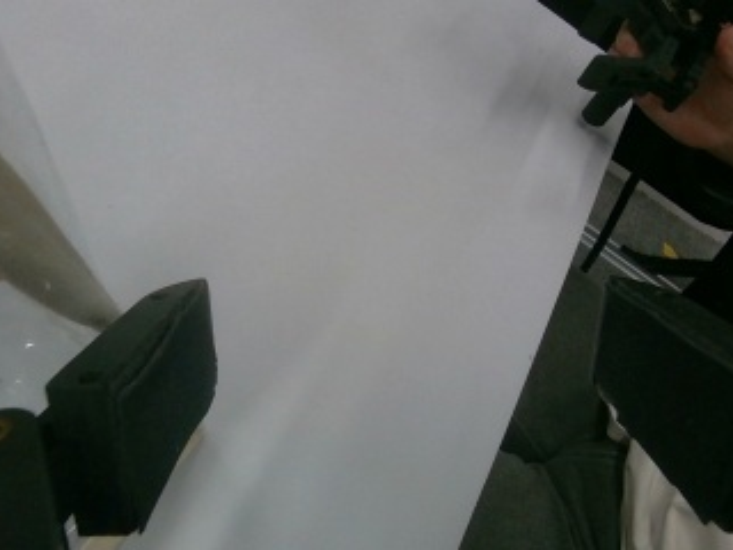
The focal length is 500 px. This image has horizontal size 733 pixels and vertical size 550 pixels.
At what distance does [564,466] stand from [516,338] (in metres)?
0.193

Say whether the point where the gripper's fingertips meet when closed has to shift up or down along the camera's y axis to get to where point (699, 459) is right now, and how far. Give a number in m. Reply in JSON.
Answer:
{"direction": "down", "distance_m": 0.019}

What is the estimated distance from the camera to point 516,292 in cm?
34.4

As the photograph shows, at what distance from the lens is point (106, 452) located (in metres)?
0.061

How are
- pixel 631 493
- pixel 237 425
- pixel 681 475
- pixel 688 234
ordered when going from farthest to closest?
pixel 688 234 → pixel 631 493 → pixel 237 425 → pixel 681 475

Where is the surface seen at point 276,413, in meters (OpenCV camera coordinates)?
(-0.045, 0.069, 0.247)

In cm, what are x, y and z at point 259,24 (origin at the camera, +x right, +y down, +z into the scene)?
(-8.1, -18.9, 37.2)

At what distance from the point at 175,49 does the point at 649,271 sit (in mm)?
1431

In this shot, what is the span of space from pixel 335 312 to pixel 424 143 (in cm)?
16.5

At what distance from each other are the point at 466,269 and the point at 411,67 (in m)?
0.188

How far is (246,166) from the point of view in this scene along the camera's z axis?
1.013 feet

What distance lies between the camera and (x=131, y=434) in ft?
0.206

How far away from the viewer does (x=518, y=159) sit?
1.345 ft

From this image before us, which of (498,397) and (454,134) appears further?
(454,134)

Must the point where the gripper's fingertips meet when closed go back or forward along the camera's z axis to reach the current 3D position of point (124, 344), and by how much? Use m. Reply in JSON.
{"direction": "back", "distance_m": 0.045}

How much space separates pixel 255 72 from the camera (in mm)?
348

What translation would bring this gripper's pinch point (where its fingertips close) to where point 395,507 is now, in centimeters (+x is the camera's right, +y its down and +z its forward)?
(0.7, 10.9, 13.4)

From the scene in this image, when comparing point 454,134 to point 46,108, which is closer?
point 46,108

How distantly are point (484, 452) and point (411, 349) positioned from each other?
0.229 feet

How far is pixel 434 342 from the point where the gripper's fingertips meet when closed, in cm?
19.2

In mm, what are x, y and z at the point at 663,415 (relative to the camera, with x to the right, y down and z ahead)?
(47, 22, 79)

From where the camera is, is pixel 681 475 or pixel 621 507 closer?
pixel 681 475

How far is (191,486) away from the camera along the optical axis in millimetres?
219

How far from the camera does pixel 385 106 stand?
381mm

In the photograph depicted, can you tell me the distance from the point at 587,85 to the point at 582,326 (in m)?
0.258

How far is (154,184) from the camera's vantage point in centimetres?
28.0

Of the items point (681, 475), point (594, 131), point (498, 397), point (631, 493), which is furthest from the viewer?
point (594, 131)
